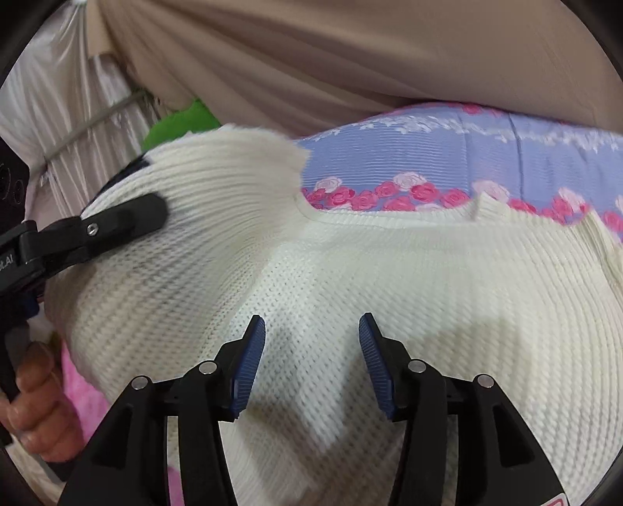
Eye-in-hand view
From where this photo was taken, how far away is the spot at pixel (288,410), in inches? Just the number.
3.9
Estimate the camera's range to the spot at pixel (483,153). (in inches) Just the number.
8.3
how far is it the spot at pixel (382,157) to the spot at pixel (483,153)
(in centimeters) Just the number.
13.3
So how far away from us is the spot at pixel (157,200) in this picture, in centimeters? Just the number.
9.9
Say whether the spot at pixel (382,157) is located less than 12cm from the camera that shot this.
no
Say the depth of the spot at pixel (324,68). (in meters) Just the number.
0.355
